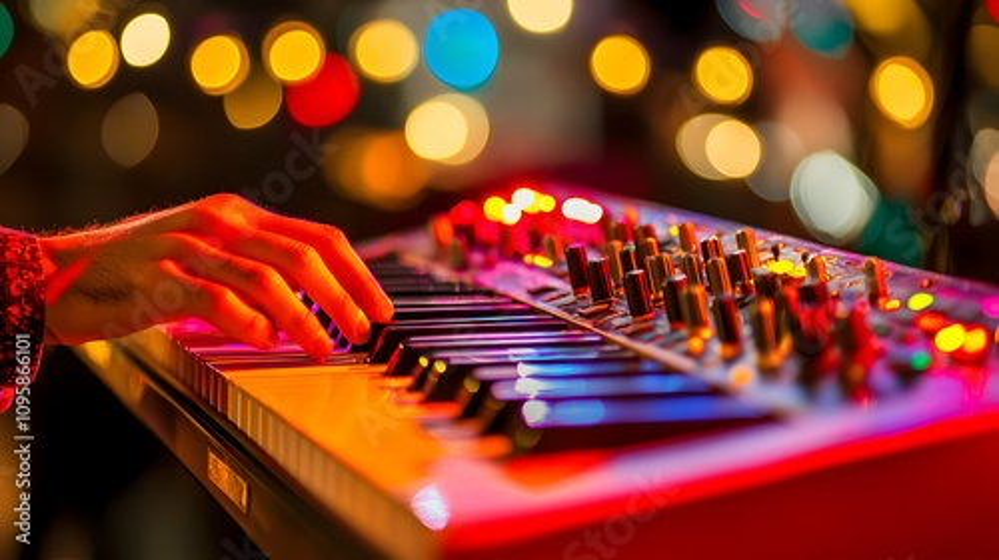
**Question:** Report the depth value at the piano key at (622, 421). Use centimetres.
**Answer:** 42.9

